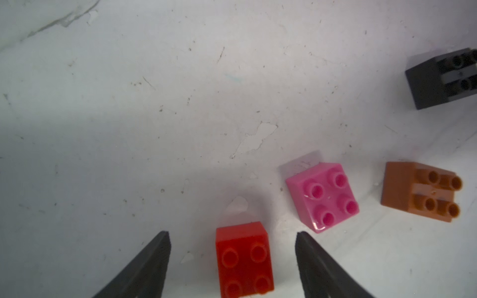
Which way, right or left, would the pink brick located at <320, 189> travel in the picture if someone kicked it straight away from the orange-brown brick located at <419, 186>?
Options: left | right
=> left
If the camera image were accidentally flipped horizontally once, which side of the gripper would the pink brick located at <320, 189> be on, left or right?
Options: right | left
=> left
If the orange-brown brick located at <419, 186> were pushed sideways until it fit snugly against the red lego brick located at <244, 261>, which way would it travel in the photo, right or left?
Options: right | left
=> left
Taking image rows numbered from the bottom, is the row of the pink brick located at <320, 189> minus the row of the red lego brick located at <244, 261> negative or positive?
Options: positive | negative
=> positive
